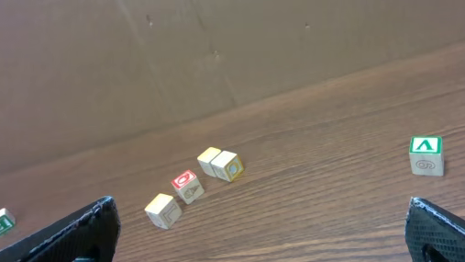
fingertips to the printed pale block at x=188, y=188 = 34.2 centimetres
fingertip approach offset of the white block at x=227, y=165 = 27.6 centimetres
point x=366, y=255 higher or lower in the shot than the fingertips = Lower
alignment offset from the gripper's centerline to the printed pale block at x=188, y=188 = Left: 10.2 centimetres, down: 20.6 centimetres
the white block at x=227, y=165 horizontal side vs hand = Left
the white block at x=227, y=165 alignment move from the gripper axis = Left: 4.8 centimetres, down: 18.2 centimetres
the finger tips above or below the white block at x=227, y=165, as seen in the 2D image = Below
